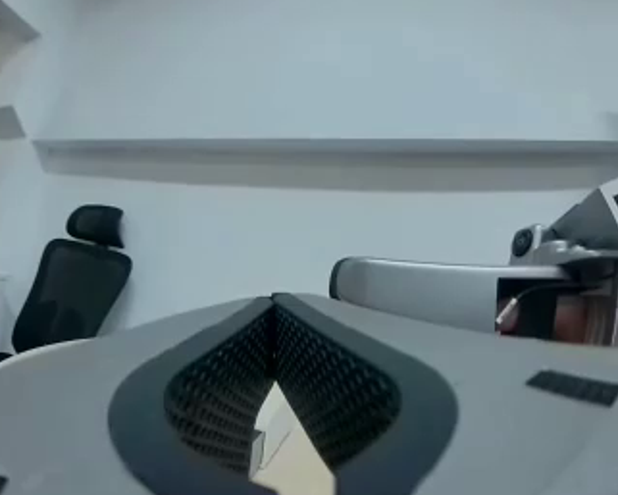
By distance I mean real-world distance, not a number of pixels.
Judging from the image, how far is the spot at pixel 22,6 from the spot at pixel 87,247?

approximately 62.1 inches

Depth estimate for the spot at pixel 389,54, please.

approximately 38.6 inches

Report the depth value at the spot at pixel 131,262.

approximately 45.7 inches

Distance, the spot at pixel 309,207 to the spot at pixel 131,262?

approximately 31.4 inches

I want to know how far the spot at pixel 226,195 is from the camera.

approximately 47.0 inches

